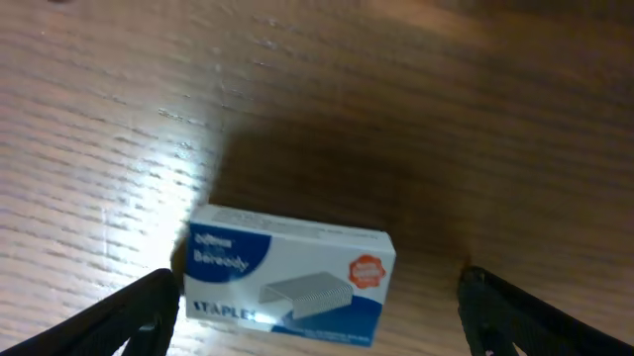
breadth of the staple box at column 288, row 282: 3cm
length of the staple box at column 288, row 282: 5cm
